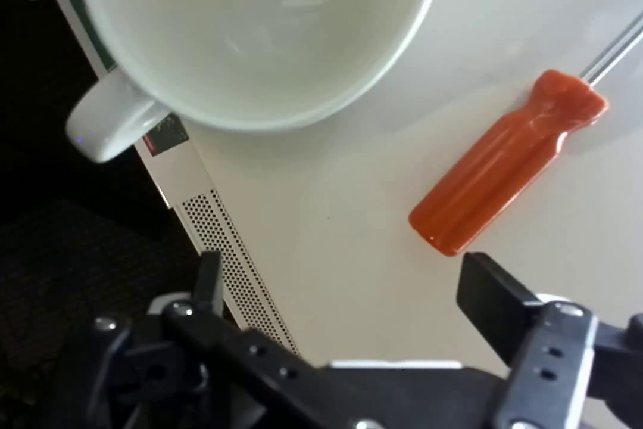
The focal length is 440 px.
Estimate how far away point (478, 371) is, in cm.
9.5
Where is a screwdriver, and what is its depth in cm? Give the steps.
Position in the image: (494, 173)
Edge pixels: (517, 109), (559, 152)
Size in pixels = sqrt((559 - 517)**2 + (152 - 109)**2) = 60 px
Physical size ~ 2.4 cm
Distance = focal length * physical size / size in pixels = 440 * 2.4 / 60 = 17.6 cm
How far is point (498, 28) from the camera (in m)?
0.191
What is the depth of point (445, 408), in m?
0.084
